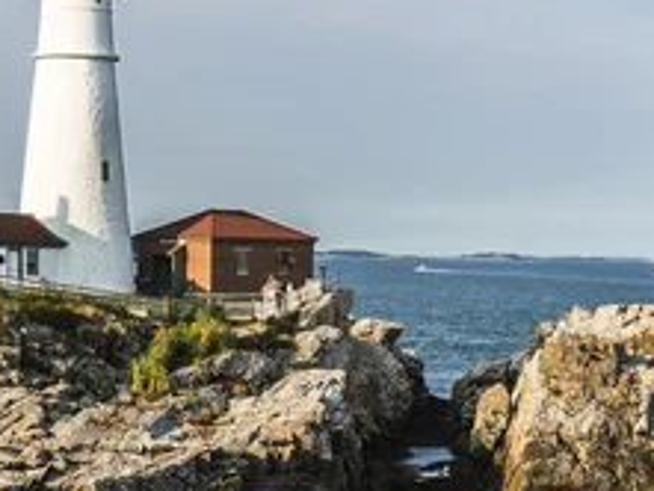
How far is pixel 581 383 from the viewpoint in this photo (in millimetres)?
48045

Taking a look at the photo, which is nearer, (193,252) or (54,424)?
(54,424)

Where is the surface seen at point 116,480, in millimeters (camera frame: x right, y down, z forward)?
(-4868, 5443, 36949)

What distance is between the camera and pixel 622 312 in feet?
177

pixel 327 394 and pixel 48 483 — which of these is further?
pixel 327 394

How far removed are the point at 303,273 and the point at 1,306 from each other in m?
19.1

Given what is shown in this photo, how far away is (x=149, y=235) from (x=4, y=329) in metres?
18.6

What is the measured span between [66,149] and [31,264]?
443cm

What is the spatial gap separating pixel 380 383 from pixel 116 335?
1224 centimetres

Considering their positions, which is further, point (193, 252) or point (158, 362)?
point (193, 252)

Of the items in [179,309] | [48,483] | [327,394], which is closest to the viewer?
[48,483]

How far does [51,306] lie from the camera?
50914mm

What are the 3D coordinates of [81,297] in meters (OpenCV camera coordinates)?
(-8.31, 1.75, 54.32)

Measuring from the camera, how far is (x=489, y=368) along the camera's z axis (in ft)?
211

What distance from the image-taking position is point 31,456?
38.4m

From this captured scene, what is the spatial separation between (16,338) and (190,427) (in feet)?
26.2

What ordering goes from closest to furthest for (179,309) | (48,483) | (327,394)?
(48,483) < (327,394) < (179,309)

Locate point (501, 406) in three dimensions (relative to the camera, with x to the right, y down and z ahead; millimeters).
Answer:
(5798, 5360, 53450)

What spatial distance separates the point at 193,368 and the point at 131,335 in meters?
2.93

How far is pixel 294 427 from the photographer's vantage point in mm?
43056

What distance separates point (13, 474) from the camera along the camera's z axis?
36.8 metres

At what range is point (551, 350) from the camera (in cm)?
5032

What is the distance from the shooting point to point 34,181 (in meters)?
60.0
